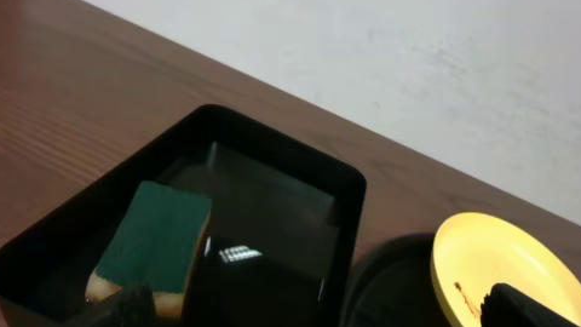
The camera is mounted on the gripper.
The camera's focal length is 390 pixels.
Q1. what is distance of pixel 340,126 to the camera
A1. About 59.2 centimetres from the camera.

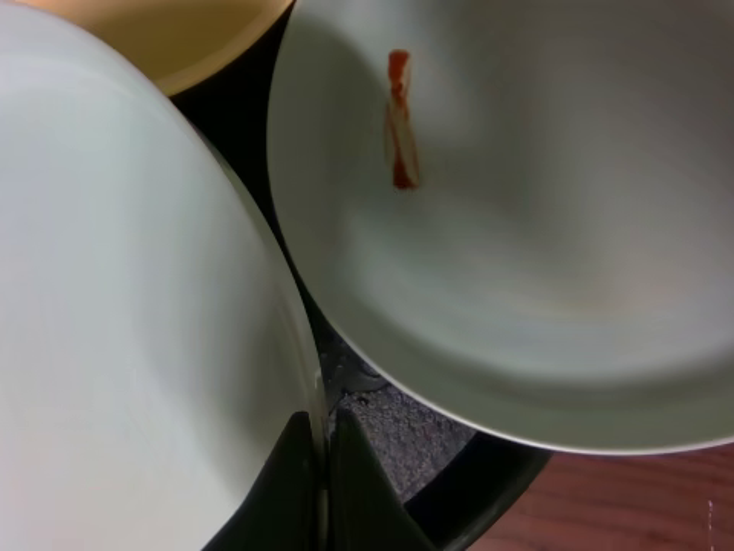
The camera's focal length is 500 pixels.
Q2. what is distance of pixel 421,178 to the camera
A2. About 17.5 centimetres from the camera.

